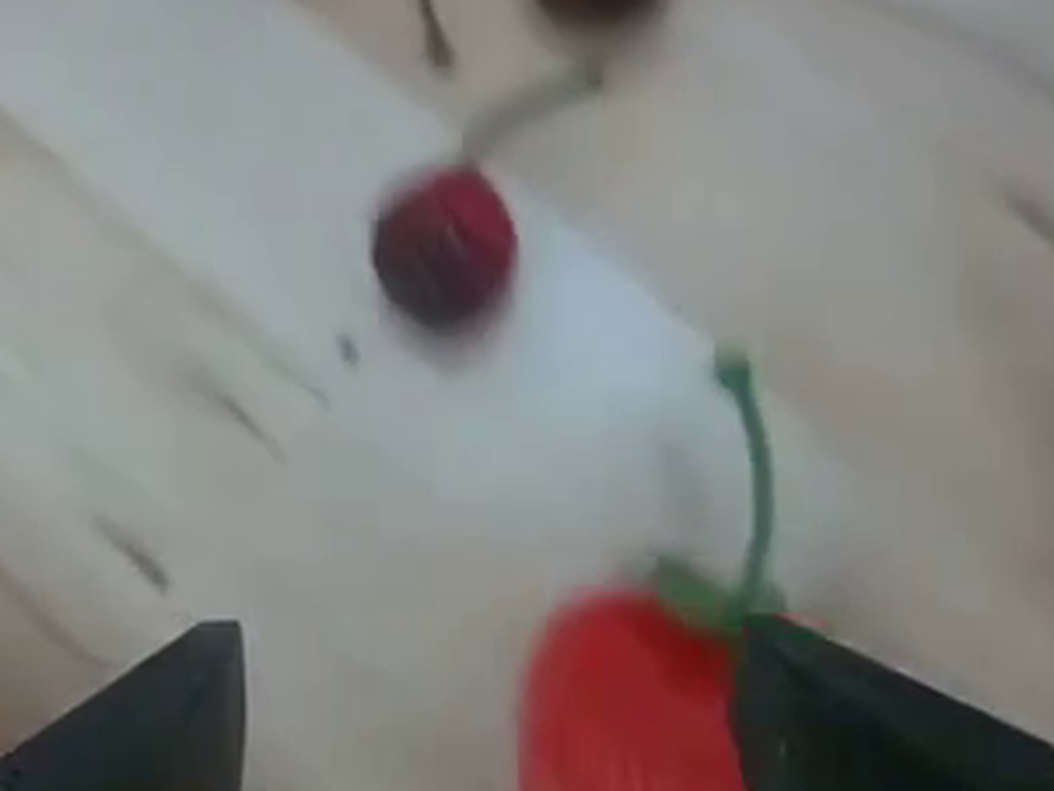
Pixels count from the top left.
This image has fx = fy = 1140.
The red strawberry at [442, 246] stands 0.018 m high.
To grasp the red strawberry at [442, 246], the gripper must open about 0.020 m.
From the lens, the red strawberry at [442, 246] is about 0.158 m away.
